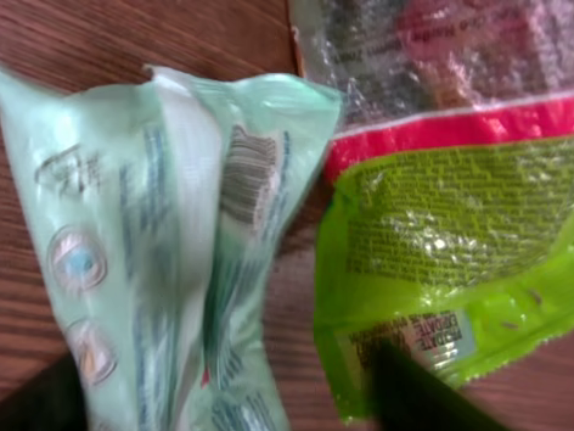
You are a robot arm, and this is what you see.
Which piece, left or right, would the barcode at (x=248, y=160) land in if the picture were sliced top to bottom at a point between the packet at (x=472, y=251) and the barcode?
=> left
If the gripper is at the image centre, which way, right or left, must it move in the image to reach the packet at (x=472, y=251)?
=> right
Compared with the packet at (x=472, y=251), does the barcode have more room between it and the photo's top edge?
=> no
